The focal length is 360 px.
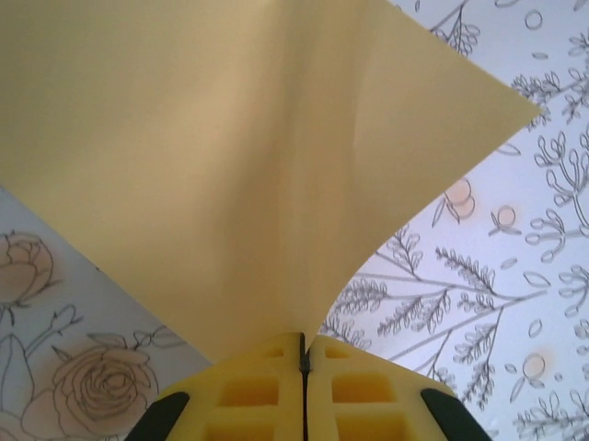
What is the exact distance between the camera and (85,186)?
8.9 centimetres

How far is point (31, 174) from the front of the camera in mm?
86

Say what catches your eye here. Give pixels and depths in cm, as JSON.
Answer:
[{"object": "paper", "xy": [231, 164], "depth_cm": 9.6}]

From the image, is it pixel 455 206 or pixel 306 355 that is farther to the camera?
pixel 455 206

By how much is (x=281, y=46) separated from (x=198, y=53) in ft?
0.073

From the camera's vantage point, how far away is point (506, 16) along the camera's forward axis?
11.3 cm

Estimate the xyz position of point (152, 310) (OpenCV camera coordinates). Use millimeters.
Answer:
(-39, 24, 97)

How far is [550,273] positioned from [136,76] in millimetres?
144

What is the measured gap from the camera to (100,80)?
86 millimetres

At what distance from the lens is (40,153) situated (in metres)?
0.086

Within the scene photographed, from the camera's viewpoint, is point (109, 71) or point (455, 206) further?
point (455, 206)

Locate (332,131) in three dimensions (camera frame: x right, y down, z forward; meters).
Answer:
(0.010, -0.025, 0.099)

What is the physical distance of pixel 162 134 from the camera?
91 mm

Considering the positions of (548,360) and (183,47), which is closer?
(183,47)

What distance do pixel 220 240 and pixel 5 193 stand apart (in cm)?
5.4

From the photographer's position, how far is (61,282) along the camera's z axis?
0.304 feet

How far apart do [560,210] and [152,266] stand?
0.134 metres

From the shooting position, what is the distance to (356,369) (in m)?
0.071
